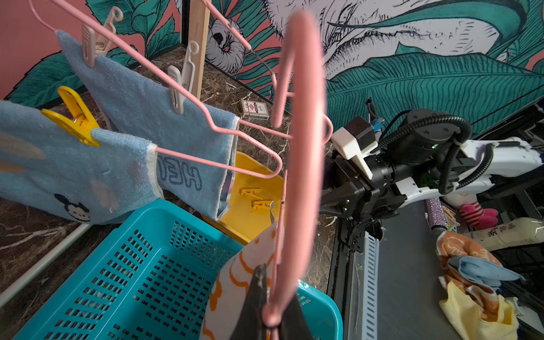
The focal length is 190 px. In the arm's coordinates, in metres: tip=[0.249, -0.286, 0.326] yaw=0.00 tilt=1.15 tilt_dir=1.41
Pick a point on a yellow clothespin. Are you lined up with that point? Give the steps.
Yellow clothespin: at (78, 126)
Where the gripper would land, going straight down: (208, 307)
Offset right in the picture ≈ -0.146 m
Offset up in the picture ≈ 0.100 m
Picture right, in the arm's axes = (cos(yaw), sin(yaw)) = (cos(0.00), sin(0.00)) = (1.000, 0.000)
Picture up, in the arm's axes = (-sin(yaw), cos(yaw)) = (0.000, 1.000)
Move = offset right · picture right + offset up · picture up = -0.146 · (1.000, 0.000) + 0.100 · (0.000, 1.000) = (-0.146, 0.100) m
New position = tip + move = (0.249, -0.286) + (-0.146, 0.100) = (0.103, -0.186) m
Distance to move = √((-0.146)² + 0.100²) = 0.177 m
Lined up (within 0.02 m)? 0.177 ≥ 0.02, so no
